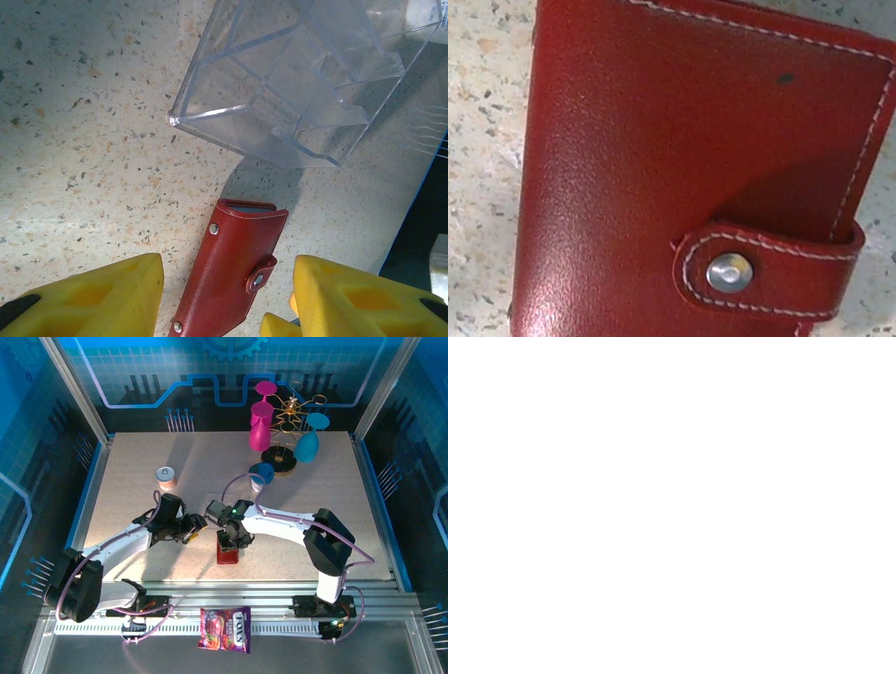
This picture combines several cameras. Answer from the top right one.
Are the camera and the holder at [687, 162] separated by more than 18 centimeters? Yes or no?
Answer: no
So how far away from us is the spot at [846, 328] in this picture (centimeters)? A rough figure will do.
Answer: Close to 14 centimeters.
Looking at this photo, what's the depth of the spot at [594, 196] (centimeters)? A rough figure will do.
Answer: It's roughly 11 centimeters from the lens.
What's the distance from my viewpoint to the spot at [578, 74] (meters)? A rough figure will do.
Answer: Around 0.10 meters.
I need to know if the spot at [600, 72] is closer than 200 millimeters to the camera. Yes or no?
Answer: yes
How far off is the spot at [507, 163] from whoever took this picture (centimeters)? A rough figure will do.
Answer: Its depth is about 14 centimeters.
